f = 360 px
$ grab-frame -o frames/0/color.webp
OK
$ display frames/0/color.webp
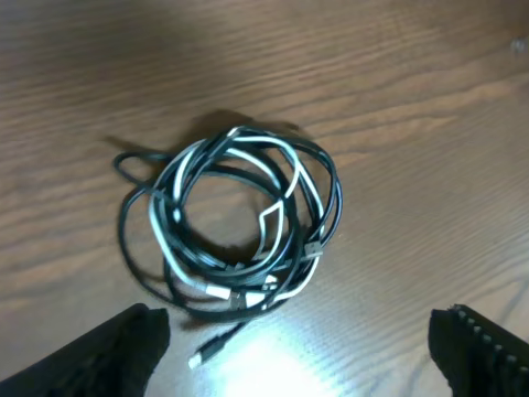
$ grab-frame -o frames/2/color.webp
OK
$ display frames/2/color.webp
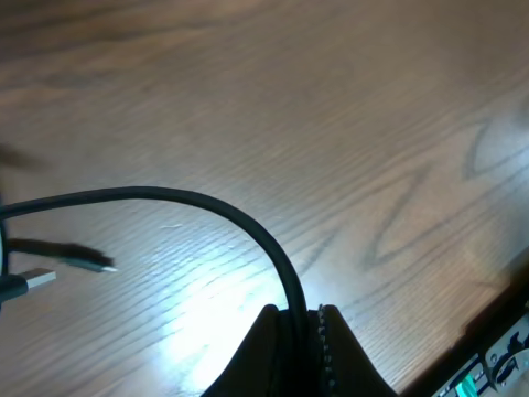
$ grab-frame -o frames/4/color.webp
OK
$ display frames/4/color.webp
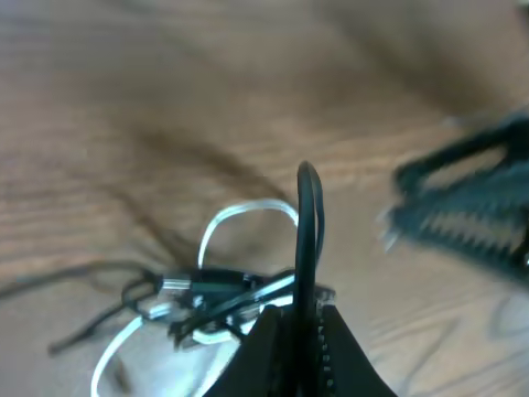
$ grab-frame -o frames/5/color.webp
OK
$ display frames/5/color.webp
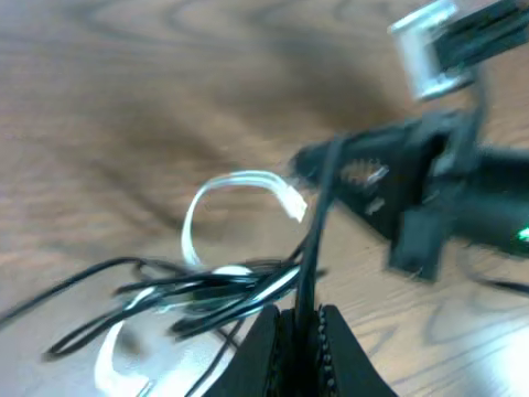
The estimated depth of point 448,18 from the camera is 14.6 centimeters.
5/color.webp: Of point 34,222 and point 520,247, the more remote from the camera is point 34,222.
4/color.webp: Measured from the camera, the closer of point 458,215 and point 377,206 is point 458,215.
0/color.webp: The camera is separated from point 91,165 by 26.0 centimeters.
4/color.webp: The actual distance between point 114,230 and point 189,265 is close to 7.1 centimeters.
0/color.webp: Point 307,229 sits 29.1 centimeters from the camera.
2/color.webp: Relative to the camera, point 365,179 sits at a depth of 30.5 centimeters.
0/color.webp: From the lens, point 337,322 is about 29.5 centimeters away.
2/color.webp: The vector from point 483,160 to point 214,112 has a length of 27.8 centimeters.
